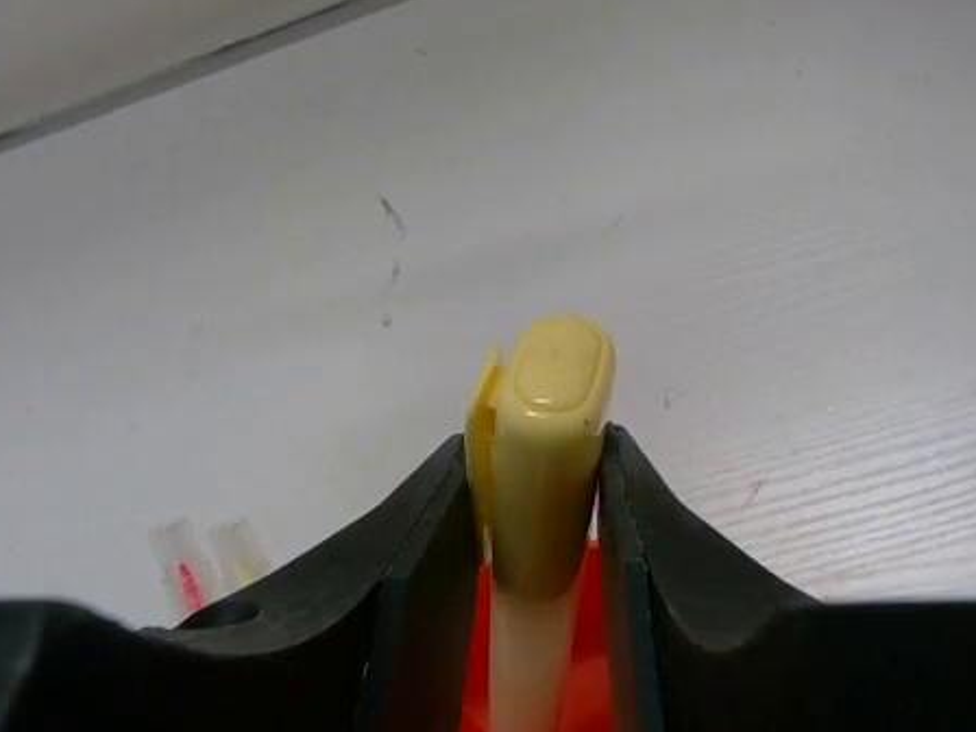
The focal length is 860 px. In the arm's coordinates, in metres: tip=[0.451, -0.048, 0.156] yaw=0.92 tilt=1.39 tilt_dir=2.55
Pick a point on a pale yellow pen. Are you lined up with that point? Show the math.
Pale yellow pen: at (547, 404)
Going straight down, the gripper lands at: (540, 448)
Offset right in the image ≈ 0.014 m
Offset up in the image ≈ -0.009 m (measured in the arm's xy plane; from this camera angle, the point appears above the landing spot)
Image right, in the arm's axes = (cos(yaw), sin(yaw)) = (cos(0.92), sin(0.92)) = (0.606, 0.796)
Image up, in the arm's axes = (-sin(yaw), cos(yaw)) = (-0.796, 0.606)
Move = offset right · image right + offset up · image up = 0.014 · (0.606, 0.796) + (-0.009) · (-0.796, 0.606) = (0.016, 0.006) m
New position = tip + move = (0.451, -0.048) + (0.016, 0.006) = (0.467, -0.042) m
Length of the move = √(0.016² + 0.006²) = 0.017 m
Lined up (within 0.02 m)? 0.017 < 0.02, so yes
